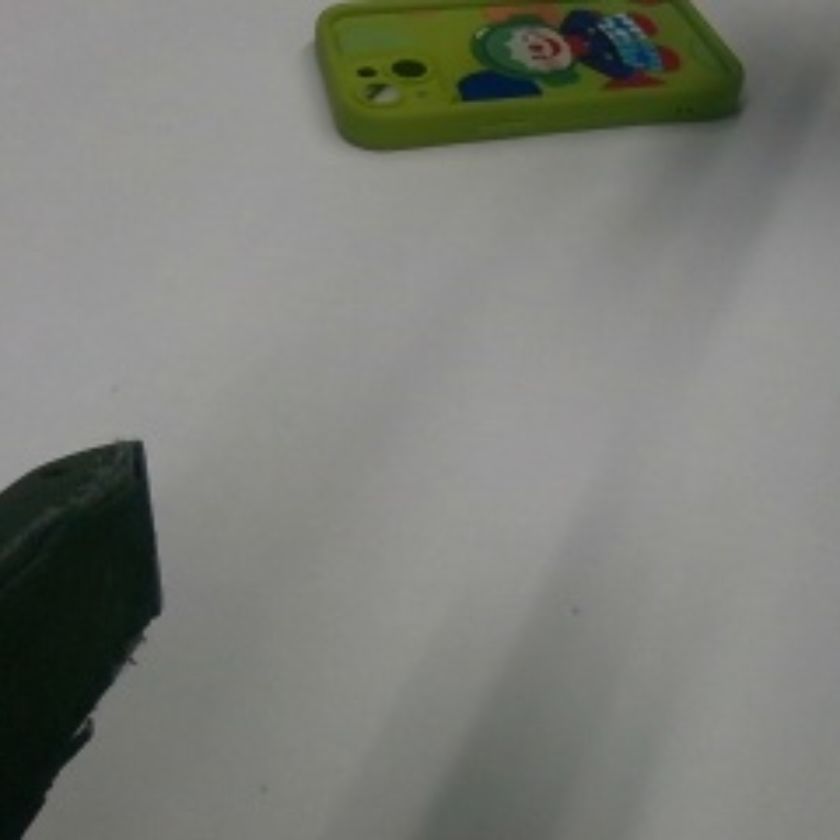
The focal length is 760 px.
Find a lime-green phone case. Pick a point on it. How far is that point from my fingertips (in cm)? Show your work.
Where the fingertips would meet: at (519, 470), depth ≈ 11.4 cm
Lime-green phone case: at (453, 71), depth ≈ 26.8 cm
Forward = object depth − fingertip depth = 26.8 − 11.4 = 15.4 cm
Right of the fingertips ≈ -1.0 cm
Down from the fingertips ≈ -13.1 cm
Total distance = √(forward² + right² + down²) = √(15.4² + (-1.0)² + (-13.1)²) = 20.2 cm
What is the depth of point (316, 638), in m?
0.162
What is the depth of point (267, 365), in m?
0.202
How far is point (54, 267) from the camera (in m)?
0.216
